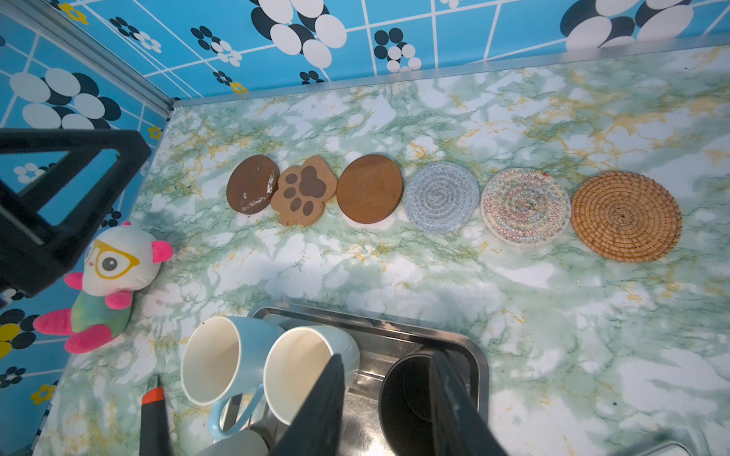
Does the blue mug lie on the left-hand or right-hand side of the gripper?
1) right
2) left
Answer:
2
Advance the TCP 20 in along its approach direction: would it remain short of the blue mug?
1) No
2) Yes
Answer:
1
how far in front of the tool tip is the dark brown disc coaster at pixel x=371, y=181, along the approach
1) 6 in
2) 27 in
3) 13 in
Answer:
3
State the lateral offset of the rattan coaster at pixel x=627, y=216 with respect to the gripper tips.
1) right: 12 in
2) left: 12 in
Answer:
1
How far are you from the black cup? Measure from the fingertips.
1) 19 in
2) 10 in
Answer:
2
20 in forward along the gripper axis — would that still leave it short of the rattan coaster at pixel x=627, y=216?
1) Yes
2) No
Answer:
2
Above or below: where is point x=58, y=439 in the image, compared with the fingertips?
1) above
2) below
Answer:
2
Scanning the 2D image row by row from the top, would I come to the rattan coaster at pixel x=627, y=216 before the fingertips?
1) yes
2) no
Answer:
1
